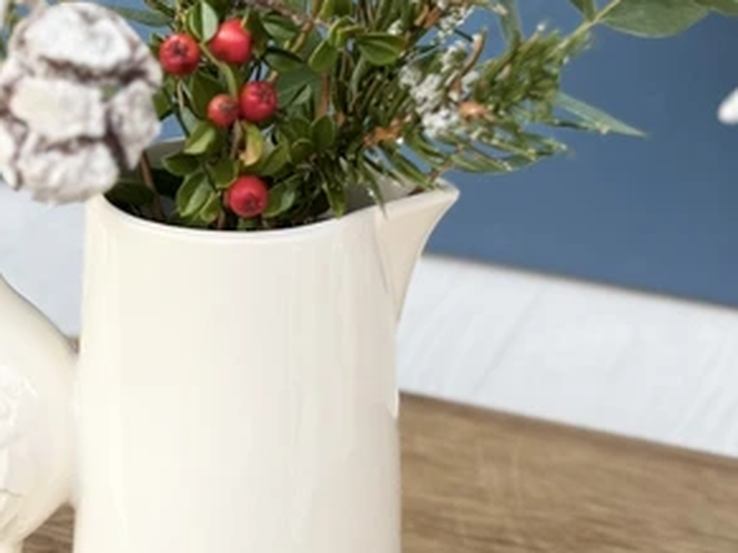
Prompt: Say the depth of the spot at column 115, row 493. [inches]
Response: 25.7 inches

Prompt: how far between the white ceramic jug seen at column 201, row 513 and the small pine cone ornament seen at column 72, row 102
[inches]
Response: 5.2 inches

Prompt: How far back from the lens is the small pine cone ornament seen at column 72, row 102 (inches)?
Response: 21.5 inches

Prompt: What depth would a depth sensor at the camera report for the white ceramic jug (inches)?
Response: 25.3 inches

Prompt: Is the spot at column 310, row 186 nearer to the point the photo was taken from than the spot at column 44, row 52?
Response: no

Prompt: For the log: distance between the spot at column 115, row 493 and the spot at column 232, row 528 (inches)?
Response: 1.1 inches

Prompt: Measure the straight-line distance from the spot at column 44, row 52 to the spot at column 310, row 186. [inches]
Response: 4.7 inches

